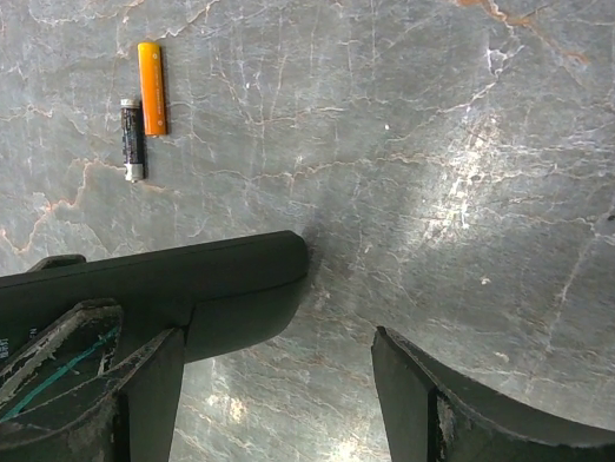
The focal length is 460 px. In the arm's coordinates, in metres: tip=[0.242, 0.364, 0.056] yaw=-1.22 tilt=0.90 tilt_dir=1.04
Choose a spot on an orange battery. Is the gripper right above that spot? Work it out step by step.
Orange battery: pixel (149, 51)
Going straight down, the gripper lands at: (352, 304)
Error right in the picture ≈ -0.109 m
Error up in the picture ≈ 0.109 m
Picture right, in the arm's axes = (cos(yaw), sin(yaw)) = (cos(-1.22), sin(-1.22)) = (0.344, -0.939)
Picture up, in the arm's axes = (-sin(yaw), cos(yaw)) = (0.939, 0.344)
Move = error right * picture right + error up * picture up = -0.109 * (0.344, -0.939) + 0.109 * (0.939, 0.344) = (0.065, 0.140) m
Goal = tip + move = (0.242, 0.364) + (0.065, 0.140) = (0.307, 0.504) m
Length of the move = sqrt(0.065^2 + 0.140^2) = 0.154 m
Lined up (within 0.02 m)? 0.154 >= 0.02, so no
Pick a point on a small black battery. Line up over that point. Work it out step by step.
Small black battery: pixel (130, 106)
Going straight down, the gripper lands at: (352, 304)
Error right in the picture ≈ -0.129 m
Error up in the picture ≈ 0.086 m
Picture right, in the arm's axes = (cos(yaw), sin(yaw)) = (cos(-1.22), sin(-1.22)) = (0.344, -0.939)
Picture up, in the arm's axes = (-sin(yaw), cos(yaw)) = (0.939, 0.344)
Move = error right * picture right + error up * picture up = -0.129 * (0.344, -0.939) + 0.086 * (0.939, 0.344) = (0.036, 0.151) m
Goal = tip + move = (0.242, 0.364) + (0.036, 0.151) = (0.278, 0.515) m
Length of the move = sqrt(0.036^2 + 0.151^2) = 0.155 m
Lined up already (within 0.02 m)? 0.155 >= 0.02, so no
